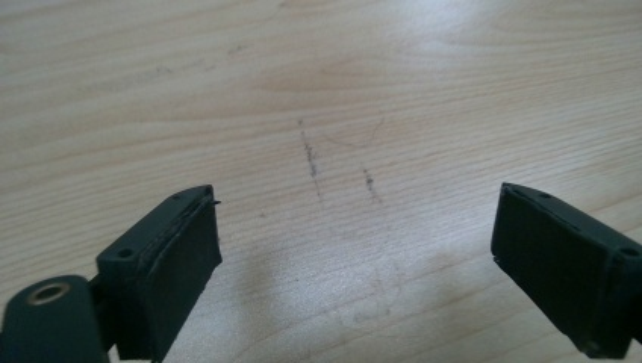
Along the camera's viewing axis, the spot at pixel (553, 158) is 0.14 meters out.
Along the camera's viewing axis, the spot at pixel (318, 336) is 0.11 meters out.
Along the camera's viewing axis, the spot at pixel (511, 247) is 0.09 meters out.
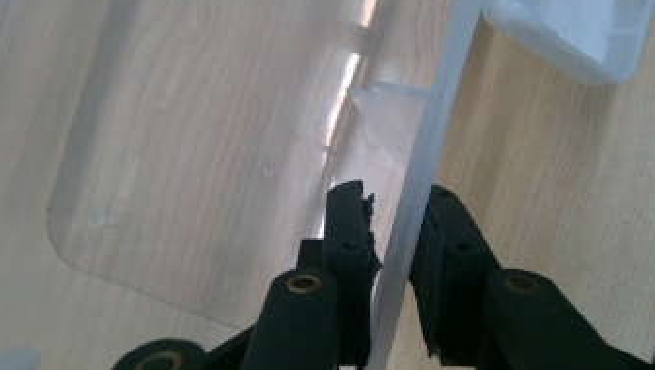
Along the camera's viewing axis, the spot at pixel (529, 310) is 0.06 meters out.
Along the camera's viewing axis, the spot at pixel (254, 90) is 0.20 meters out.
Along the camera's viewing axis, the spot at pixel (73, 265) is 0.21 meters out.
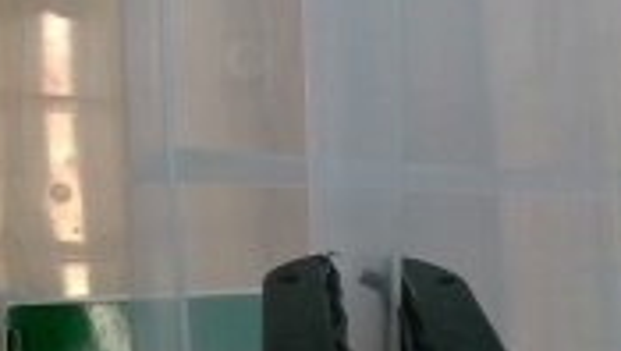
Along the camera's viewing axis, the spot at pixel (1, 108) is 0.25 meters out.
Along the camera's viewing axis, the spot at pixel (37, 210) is 0.25 meters out.
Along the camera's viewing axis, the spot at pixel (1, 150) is 0.25 meters out.
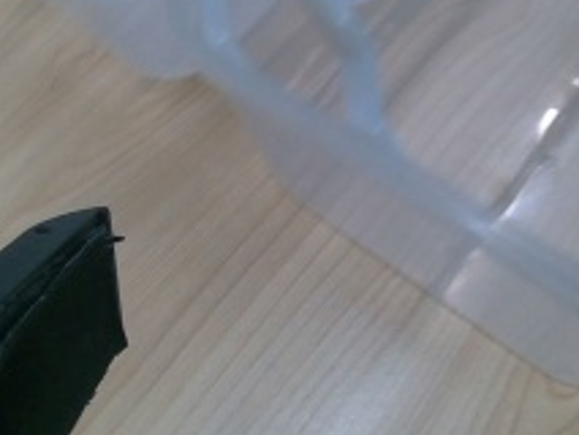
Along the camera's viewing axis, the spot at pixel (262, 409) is 0.22 meters out.
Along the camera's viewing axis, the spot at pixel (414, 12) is 0.29 meters out.
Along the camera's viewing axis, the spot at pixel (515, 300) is 0.22 meters out.
